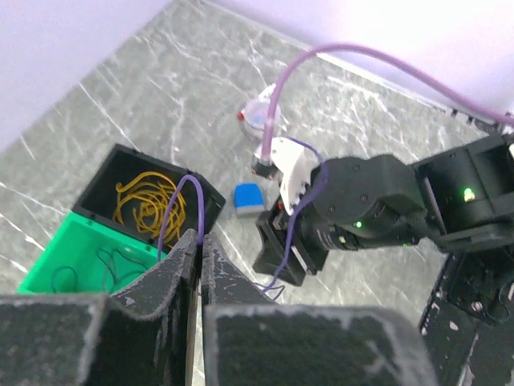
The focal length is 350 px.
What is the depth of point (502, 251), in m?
0.46
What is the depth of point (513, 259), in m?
0.44
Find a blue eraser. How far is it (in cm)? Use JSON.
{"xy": [249, 201], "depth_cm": 53.5}
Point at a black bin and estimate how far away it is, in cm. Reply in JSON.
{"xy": [126, 162], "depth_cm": 52.1}
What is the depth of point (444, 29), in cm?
57.9
